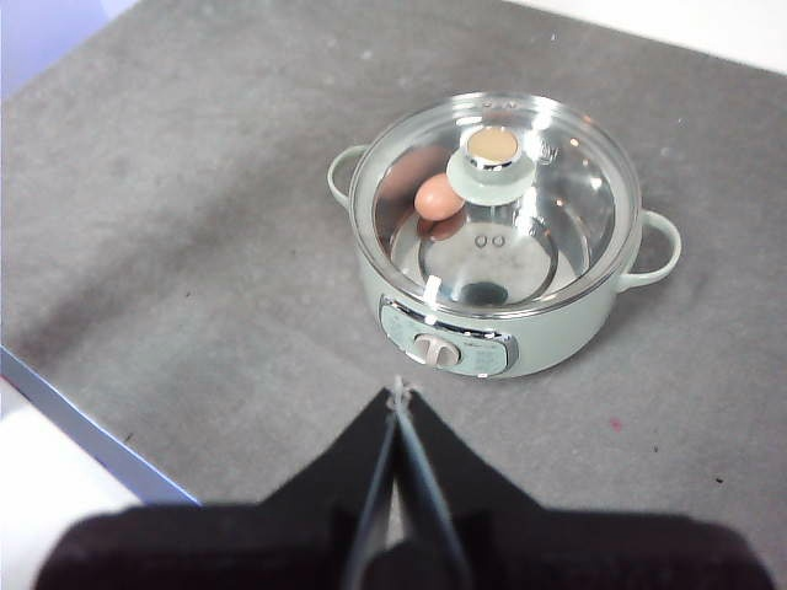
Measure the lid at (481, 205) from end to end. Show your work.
True size ≈ 23.5 cm
Endpoints: (352, 205), (638, 205)
Size in pixels = 638 − 352 = 286 px
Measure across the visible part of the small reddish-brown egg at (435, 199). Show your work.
True size ≈ 4.0 cm
Endpoints: (424, 183), (447, 216)
Size in pixels = √((447 − 424)² + (216 − 183)²) = 40 px
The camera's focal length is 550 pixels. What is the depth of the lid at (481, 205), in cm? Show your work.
Depth = focal length × true size ÷ size in pixels = 550 × 23.5 ÷ 286 = 45.2 cm
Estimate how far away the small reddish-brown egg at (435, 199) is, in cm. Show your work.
Depth = focal length × true size ÷ size in pixels = 550 × 4.0 ÷ 40 = 55.0 cm
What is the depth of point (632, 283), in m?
0.433
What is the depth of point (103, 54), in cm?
83.7
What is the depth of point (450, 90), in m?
0.726
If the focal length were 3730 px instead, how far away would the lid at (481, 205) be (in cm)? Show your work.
Depth = focal length × true size ÷ size in pixels = 3730 × 23.5 ÷ 286 = 306.5 cm
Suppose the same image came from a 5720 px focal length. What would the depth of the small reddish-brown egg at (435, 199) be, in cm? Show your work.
Depth = focal length × true size ÷ size in pixels = 5720 × 4.0 ÷ 40 = 572.0 cm
